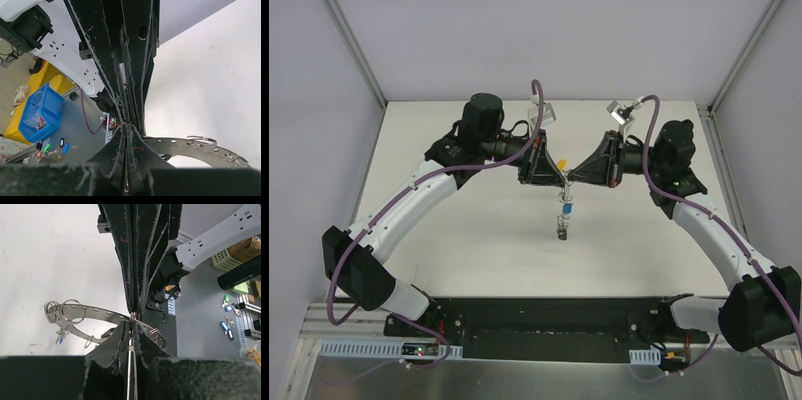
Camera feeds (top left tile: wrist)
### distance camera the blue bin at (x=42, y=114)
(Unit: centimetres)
82.9 centimetres

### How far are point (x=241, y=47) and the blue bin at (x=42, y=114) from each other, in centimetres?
74.8 centimetres

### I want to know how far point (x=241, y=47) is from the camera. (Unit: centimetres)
54.7 centimetres

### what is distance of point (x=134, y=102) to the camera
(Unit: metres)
0.155 metres

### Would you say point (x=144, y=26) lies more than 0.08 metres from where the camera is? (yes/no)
Yes

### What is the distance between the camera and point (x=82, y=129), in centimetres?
76.9 centimetres

